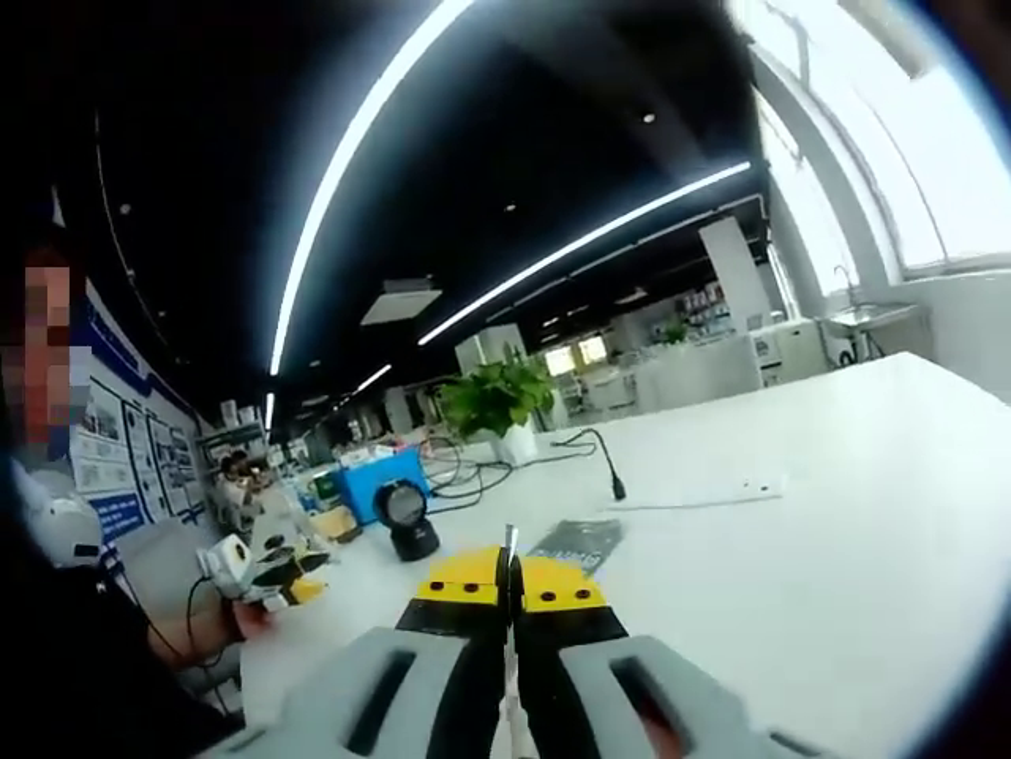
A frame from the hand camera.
Next: overall length of the plant at (x=496, y=396).
A: 315 mm
B: 610 mm
A
the plant at (x=496, y=396) broader than 91 mm
A: Yes
B: No
A
Need to know the nearer one: the plant at (x=496, y=396) or the blue box at (x=359, y=481).
A: the plant
B: the blue box
B
